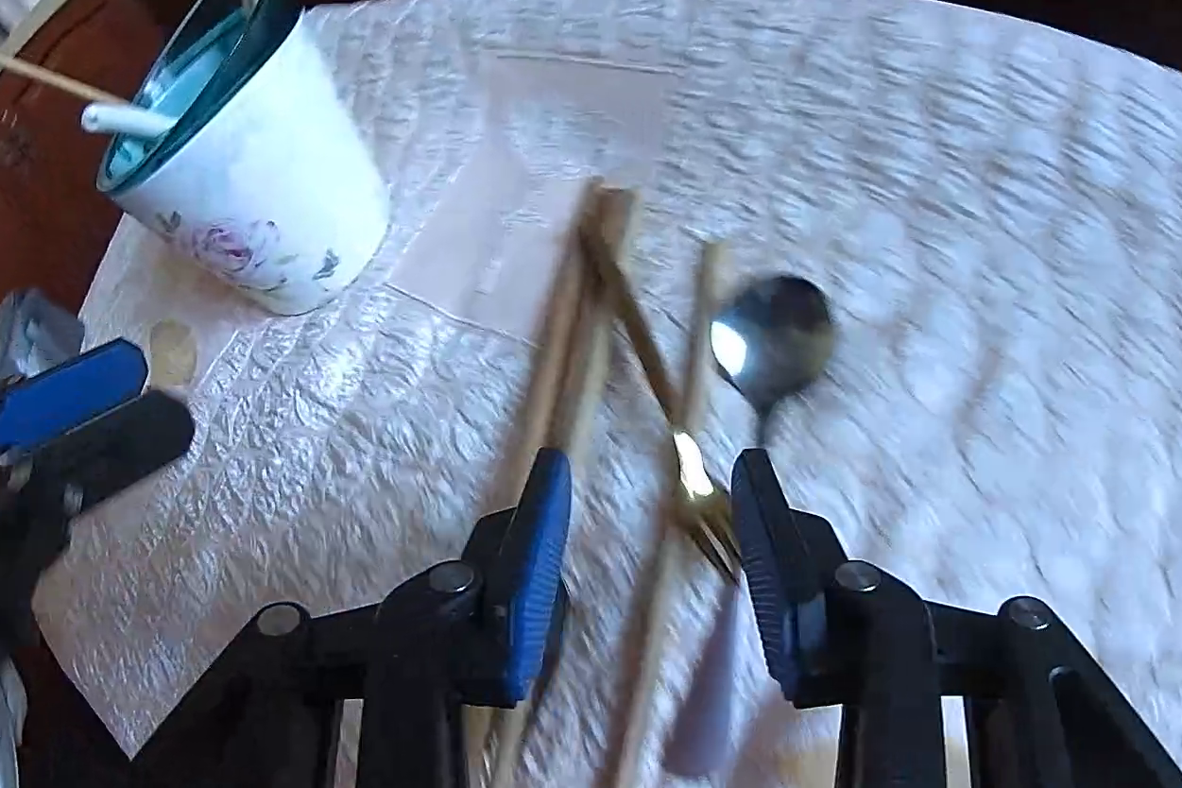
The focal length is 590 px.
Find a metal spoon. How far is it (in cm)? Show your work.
Pixel: (774, 336)
Edges: (734, 387), (815, 285)
Size in the image = √((815 - 734)² + (387 - 285)²) = 130 px
Actual size ≈ 4.2 cm
Depth = focal length · actual size / size in the image = 590 · 4.2 / 130 = 19.1 cm
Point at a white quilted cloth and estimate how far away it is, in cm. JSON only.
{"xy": [1104, 388], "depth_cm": 15.0}
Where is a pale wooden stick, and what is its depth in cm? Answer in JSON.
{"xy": [694, 371], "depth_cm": 19.0}
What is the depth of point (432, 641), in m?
0.066
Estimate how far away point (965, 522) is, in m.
0.146
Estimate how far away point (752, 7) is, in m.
0.211
